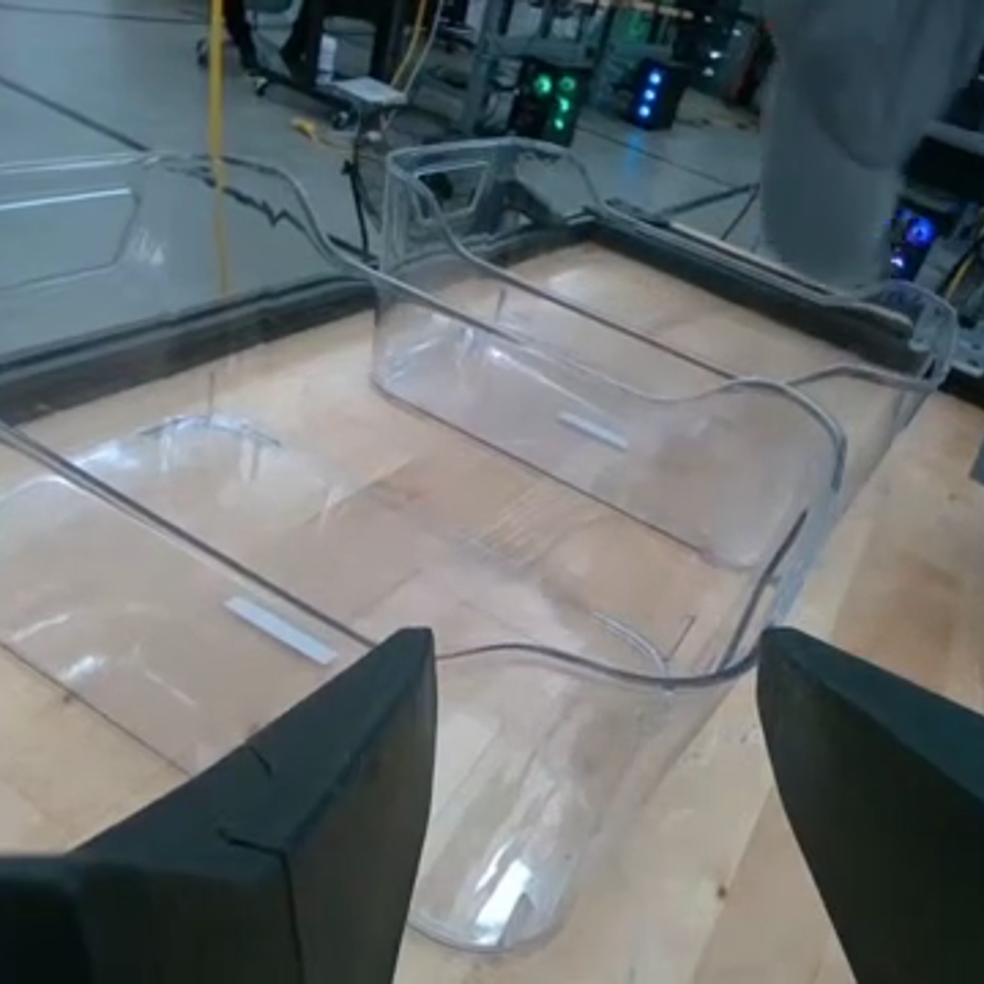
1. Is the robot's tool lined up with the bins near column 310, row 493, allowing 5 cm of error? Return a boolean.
False
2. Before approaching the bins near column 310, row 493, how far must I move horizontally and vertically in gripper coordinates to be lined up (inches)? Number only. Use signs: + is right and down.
[-3.5, 2.5]
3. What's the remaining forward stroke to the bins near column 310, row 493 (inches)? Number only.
9.4
